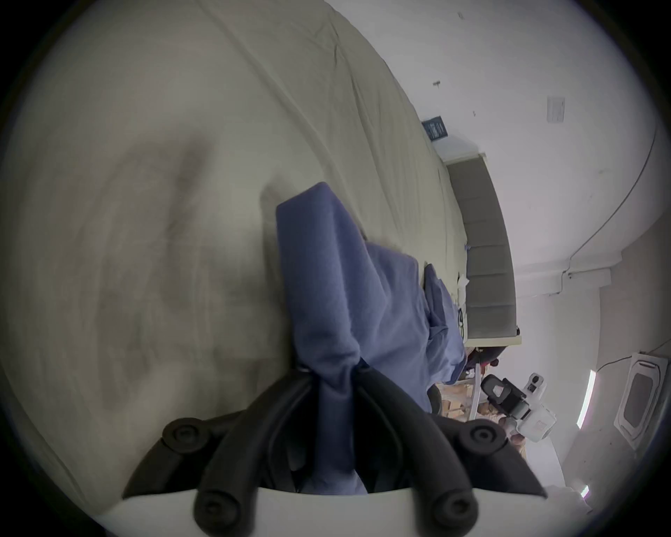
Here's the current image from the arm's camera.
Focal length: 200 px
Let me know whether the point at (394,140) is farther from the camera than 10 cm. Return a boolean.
True
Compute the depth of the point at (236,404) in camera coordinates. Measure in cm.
7
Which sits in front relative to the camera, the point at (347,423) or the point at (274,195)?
point at (347,423)
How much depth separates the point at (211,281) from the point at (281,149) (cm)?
3
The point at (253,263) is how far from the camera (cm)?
9
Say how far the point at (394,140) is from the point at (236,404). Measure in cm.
39
